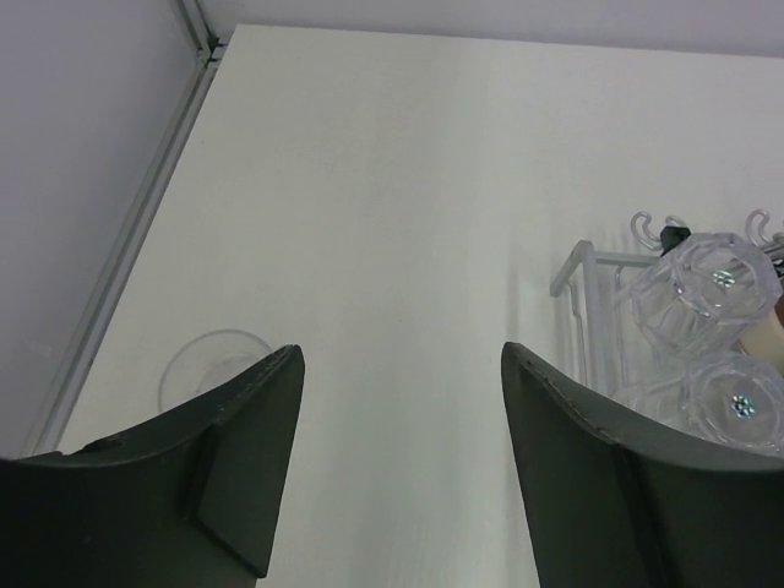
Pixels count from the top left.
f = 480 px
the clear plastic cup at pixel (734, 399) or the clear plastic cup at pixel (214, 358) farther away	clear plastic cup at pixel (214, 358)
